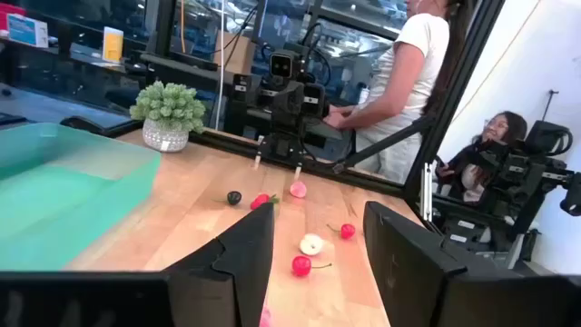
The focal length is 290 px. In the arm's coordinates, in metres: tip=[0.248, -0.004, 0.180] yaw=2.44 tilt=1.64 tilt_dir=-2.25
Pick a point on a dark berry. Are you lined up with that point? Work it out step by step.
Dark berry: at (234, 196)
Spot straight below the gripper: below the picture
Error right in the picture ≈ -0.067 m
Error up in the picture ≈ 0.370 m
Picture right, in the arm's axes = (cos(yaw), sin(yaw)) = (cos(2.44), sin(2.44)) = (-0.764, 0.645)
Picture up, in the arm's axes = (-sin(yaw), cos(yaw)) = (-0.645, -0.764)
Move = error right × picture right + error up × picture up = -0.067 × (-0.764, 0.645) + 0.370 × (-0.645, -0.764) = (-0.187, -0.326) m
New position = tip + move = (0.248, -0.004) + (-0.187, -0.326) = (0.061, -0.330) m
Length of the move = √((-0.187)² + (-0.326)²) = 0.376 m
Lined up (within 0.02 m)? 0.376 ≥ 0.02, so no
